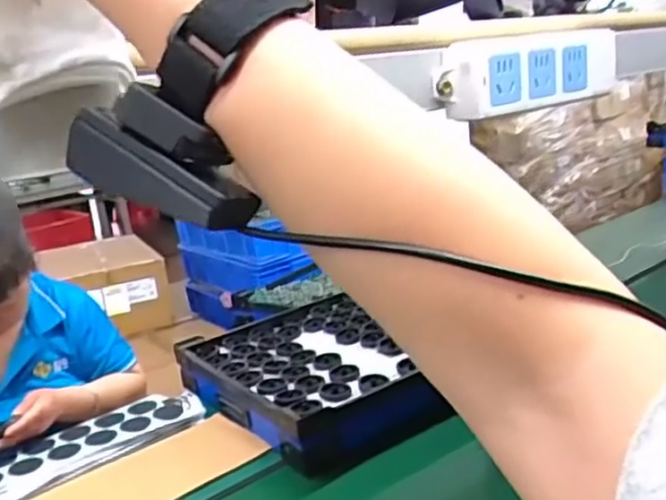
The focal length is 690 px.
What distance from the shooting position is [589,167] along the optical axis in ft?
7.87

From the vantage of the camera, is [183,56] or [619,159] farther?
[619,159]

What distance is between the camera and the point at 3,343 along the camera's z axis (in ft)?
3.91

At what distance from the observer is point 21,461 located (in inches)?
42.81

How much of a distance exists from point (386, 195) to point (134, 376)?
1.18 meters

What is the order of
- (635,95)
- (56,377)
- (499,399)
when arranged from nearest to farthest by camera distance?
(499,399) < (56,377) < (635,95)

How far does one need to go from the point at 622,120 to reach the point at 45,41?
93.41 inches

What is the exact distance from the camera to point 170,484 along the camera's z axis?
102.8cm

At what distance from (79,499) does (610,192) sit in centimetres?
207.5

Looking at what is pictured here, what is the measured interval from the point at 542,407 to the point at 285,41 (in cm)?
15.0

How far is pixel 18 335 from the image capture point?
1212 millimetres

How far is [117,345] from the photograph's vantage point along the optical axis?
1333mm

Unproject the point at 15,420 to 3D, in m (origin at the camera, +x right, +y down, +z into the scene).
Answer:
(-0.492, 0.265, 1.099)

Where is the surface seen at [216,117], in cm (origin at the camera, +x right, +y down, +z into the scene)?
(-4.1, -4.6, 24.5)

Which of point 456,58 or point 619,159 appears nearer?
point 456,58

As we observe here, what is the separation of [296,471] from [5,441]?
46.0 cm

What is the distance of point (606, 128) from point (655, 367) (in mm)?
2355

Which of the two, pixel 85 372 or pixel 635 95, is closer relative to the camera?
pixel 85 372

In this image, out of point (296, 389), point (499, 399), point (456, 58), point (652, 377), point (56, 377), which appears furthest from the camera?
point (56, 377)

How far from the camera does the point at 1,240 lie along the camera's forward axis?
1030 millimetres

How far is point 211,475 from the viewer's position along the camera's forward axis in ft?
3.42

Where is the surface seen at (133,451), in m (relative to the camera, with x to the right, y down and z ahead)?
(-0.316, 0.320, 1.117)

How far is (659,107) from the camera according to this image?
255.8 centimetres
